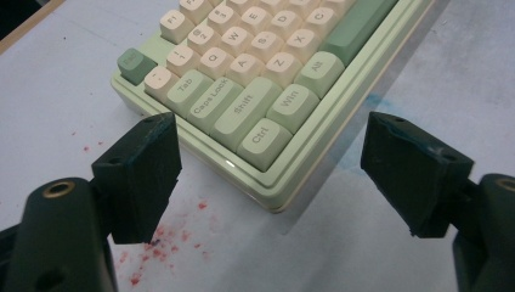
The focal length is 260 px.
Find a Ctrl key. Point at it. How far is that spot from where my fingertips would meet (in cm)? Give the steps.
Where the fingertips would meet: pixel (269, 134), depth ≈ 10.8 cm
Ctrl key: pixel (267, 139), depth ≈ 12.0 cm
Forward = object depth − fingertip depth = 12.0 − 10.8 = 1.2 cm
Right of the fingertips ≈ 0.0 cm
Down from the fingertips ≈ 0.1 cm
Total distance = √(forward² + right² + down²) = √(1.2² + 0.0² + 0.1²) = 1.2 cm
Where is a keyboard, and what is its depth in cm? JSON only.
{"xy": [261, 68], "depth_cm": 14.5}
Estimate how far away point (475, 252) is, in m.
0.065
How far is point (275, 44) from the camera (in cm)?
14.7
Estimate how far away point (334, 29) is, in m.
0.142
